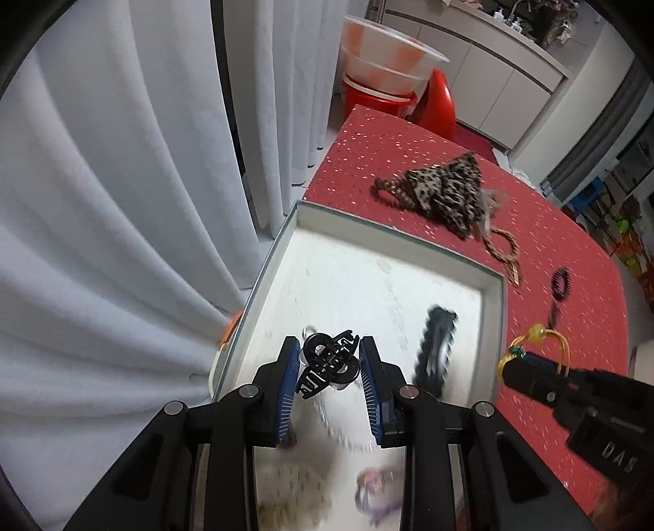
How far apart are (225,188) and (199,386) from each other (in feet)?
1.736

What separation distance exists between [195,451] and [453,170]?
337mm

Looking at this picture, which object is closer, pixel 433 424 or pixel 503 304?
pixel 433 424

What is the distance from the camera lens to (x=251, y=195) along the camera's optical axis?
2.076 ft

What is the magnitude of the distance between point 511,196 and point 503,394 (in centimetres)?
29.6

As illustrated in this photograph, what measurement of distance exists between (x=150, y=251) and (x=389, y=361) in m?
0.269

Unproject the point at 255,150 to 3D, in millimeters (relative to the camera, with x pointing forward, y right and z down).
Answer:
(485, -159, -282)

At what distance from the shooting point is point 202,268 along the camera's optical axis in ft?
1.331

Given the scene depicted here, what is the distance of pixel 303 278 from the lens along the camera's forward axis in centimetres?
21.6

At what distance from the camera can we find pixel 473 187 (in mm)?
244

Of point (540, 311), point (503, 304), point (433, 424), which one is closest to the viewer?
point (433, 424)

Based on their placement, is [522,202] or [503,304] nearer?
[503,304]

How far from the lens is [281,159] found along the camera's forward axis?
1.941ft

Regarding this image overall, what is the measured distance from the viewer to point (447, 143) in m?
0.332

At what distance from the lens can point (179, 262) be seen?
344 mm

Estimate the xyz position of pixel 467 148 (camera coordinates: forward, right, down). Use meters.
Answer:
(0.735, 0.509, -0.482)

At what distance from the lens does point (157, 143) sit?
18.6 centimetres

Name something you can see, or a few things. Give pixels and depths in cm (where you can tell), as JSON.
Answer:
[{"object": "purple hair tie", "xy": [374, 493]}, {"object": "red stool", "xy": [438, 109], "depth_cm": 53.0}, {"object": "white jewelry tray", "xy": [355, 277], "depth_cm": 22.1}]
